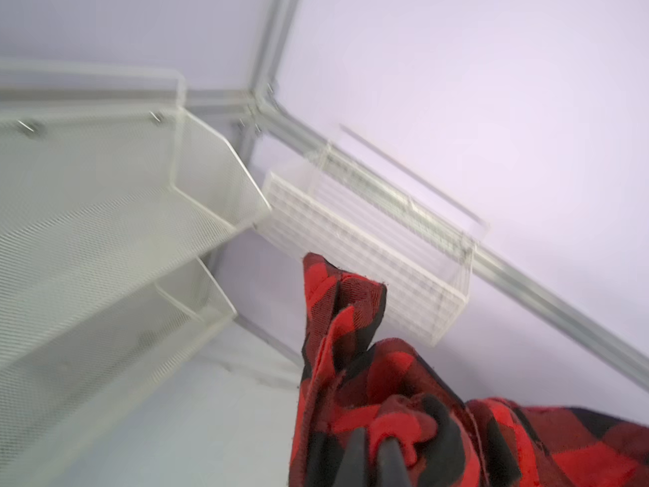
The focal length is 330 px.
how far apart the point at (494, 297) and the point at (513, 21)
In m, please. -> 0.354 m
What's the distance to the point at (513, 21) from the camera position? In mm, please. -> 384 mm
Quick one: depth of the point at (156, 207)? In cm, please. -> 42.5 cm
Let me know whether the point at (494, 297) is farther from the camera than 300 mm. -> yes
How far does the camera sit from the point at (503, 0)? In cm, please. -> 38.3 cm
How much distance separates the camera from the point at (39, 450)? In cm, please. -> 34.8 cm
